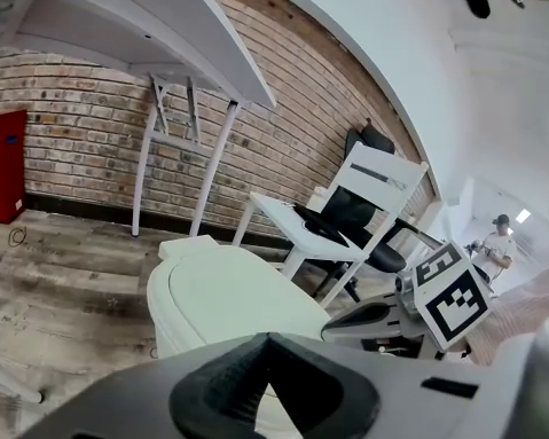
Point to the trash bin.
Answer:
(228, 291)

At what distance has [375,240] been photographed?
2.095ft

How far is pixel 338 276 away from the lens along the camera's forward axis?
1089 mm

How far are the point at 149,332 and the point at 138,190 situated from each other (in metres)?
0.602

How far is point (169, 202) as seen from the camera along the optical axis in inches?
33.30

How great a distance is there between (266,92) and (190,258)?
1.452ft

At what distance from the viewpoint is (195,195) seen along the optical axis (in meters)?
0.897

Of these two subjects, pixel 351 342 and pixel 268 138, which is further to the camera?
pixel 268 138

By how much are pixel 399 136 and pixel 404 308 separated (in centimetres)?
176.1

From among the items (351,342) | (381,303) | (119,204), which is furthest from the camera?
(119,204)

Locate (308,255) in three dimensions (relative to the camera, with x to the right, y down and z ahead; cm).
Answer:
(8.8, 8.9, 42.7)

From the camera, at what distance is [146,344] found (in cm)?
35.7

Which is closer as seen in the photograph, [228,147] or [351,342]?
[351,342]

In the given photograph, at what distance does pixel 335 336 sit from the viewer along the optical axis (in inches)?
6.76

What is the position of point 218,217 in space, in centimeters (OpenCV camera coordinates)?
(-34.0, -1.8, 101.6)

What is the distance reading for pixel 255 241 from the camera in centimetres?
120.7

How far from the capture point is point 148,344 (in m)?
0.361

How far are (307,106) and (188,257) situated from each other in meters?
1.039
